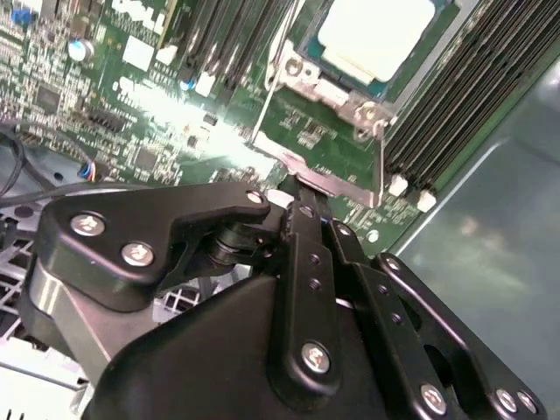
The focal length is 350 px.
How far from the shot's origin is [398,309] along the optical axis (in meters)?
0.090

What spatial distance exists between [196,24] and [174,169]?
0.081 meters

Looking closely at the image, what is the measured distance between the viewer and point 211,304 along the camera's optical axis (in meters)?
0.072

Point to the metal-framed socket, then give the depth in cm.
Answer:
(326,88), 17.8 cm

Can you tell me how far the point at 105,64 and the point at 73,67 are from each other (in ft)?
0.058

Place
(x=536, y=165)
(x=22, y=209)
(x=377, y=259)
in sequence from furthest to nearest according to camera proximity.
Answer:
(x=22, y=209) → (x=536, y=165) → (x=377, y=259)

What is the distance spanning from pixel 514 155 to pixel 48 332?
0.206 meters

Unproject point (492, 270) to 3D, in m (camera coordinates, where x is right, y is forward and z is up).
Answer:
(0.130, 0.209, -0.038)

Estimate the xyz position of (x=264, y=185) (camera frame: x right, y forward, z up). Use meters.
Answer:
(-0.009, 0.212, 0.014)

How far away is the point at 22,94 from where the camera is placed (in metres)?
0.186

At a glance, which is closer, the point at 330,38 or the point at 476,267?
the point at 330,38

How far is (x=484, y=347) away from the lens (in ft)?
0.311

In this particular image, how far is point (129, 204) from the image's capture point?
0.265 feet

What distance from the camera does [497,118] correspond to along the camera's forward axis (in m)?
0.190

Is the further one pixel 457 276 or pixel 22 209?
pixel 22 209

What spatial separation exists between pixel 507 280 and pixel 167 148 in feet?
0.741

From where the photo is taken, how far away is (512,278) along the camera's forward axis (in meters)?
0.218

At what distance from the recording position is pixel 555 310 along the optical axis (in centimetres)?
24.1
